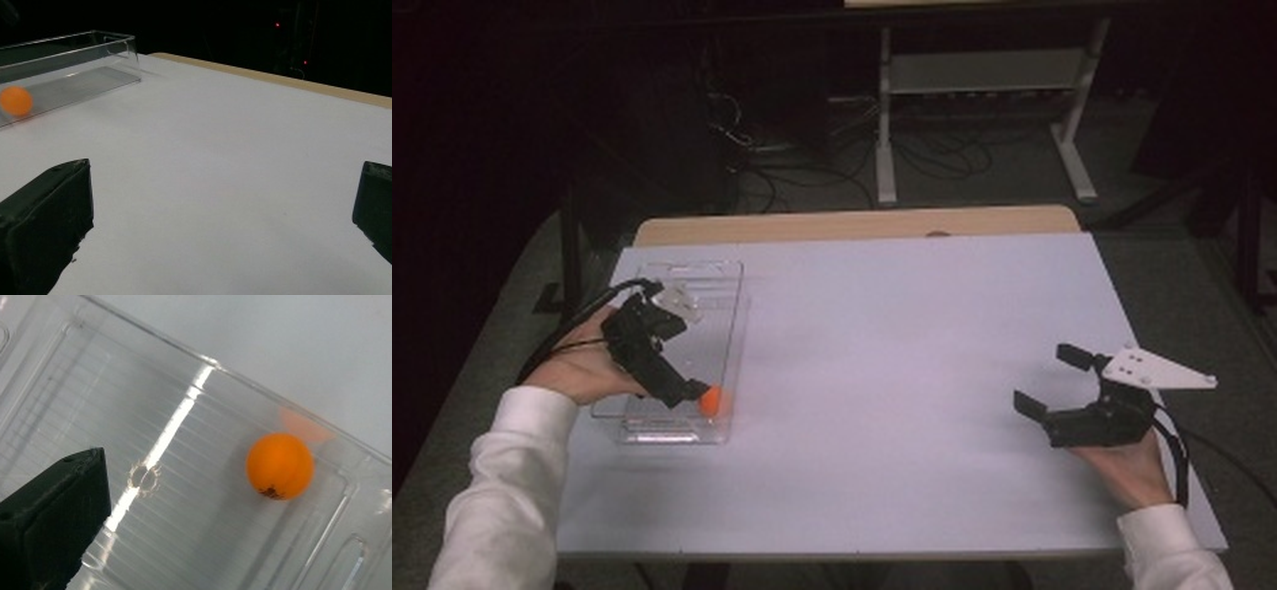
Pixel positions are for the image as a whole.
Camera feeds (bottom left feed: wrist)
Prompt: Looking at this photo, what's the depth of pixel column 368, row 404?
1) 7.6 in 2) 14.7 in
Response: 1

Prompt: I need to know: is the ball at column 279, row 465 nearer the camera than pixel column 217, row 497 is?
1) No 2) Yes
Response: 2

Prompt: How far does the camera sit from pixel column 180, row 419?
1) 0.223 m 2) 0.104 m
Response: 1

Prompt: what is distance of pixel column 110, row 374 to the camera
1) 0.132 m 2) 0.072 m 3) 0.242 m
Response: 3

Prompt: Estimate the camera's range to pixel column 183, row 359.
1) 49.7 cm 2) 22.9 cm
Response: 2

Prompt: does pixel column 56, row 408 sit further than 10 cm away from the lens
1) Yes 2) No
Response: 1

